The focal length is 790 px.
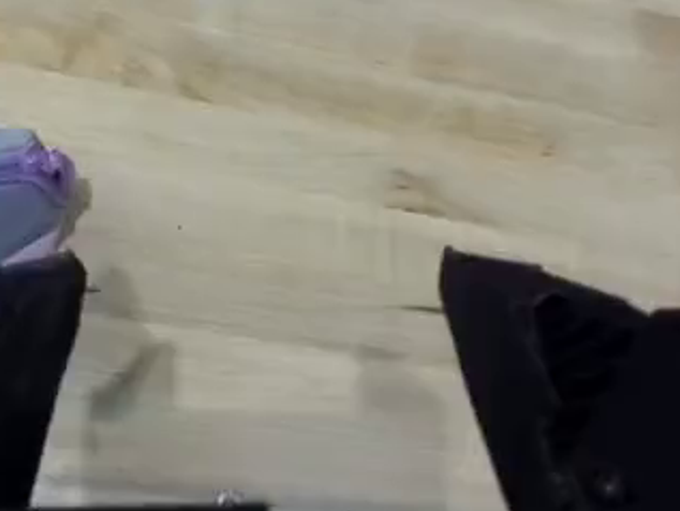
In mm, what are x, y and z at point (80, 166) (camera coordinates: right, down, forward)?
(-149, -51, 435)

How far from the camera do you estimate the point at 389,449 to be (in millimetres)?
452

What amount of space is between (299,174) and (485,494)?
0.212m

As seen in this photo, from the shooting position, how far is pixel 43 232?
385mm

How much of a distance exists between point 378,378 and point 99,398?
15.7 cm

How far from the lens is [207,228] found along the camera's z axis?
0.449m

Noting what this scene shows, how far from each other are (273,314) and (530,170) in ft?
0.642

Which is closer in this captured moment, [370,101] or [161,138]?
[161,138]

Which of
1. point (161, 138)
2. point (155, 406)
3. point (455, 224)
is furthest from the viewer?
point (455, 224)

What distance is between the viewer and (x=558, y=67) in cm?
54.4

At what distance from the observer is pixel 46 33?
44.5 cm

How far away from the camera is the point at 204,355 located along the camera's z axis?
433 mm

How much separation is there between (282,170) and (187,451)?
0.170 metres

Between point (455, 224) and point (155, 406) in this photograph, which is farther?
point (455, 224)

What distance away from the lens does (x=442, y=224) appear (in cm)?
49.3

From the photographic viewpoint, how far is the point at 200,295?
1.442ft

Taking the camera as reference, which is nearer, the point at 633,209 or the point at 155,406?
the point at 155,406

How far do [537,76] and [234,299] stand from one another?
258mm

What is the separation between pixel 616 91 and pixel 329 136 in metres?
0.210

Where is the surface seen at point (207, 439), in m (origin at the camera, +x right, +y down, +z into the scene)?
(-0.072, 0.099, 0.424)

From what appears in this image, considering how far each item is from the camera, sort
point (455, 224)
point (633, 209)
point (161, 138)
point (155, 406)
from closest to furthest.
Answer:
point (155, 406), point (161, 138), point (455, 224), point (633, 209)

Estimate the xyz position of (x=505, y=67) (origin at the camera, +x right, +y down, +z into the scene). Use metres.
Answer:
(0.109, -0.126, 0.532)

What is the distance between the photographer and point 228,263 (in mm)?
448
